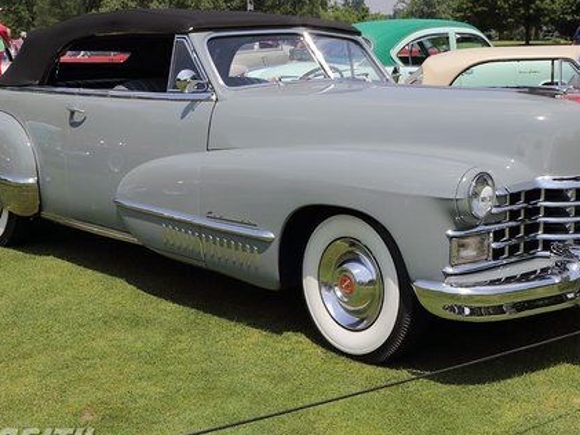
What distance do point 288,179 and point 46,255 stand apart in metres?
2.64

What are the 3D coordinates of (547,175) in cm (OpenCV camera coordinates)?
(113, -18, 354)

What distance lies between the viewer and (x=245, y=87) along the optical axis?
4475mm

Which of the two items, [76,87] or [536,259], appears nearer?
[536,259]

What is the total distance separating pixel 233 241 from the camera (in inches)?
162

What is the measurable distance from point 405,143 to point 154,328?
1.65 meters

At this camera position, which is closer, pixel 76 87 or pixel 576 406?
pixel 576 406

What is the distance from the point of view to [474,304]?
128 inches

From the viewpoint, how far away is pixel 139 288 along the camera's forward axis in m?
4.98

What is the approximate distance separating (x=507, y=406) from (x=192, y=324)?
5.84ft

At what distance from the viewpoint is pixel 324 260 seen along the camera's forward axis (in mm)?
3834

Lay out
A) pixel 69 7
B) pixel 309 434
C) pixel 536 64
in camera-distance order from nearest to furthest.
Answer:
pixel 309 434
pixel 536 64
pixel 69 7

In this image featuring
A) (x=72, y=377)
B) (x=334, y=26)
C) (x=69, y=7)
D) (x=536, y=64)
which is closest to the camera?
(x=72, y=377)

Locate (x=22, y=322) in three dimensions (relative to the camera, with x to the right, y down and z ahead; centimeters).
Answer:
(-144, 57, 437)

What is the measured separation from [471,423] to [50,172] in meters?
3.30

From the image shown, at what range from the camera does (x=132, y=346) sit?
13.2 ft

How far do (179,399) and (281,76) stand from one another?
202cm

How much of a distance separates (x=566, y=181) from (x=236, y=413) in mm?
1757

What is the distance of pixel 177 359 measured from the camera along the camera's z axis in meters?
3.86

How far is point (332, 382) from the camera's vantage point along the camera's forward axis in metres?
3.55

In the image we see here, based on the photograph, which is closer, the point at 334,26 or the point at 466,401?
the point at 466,401

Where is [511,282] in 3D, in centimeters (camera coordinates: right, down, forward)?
(92, 27, 333)

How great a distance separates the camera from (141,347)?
4018 mm
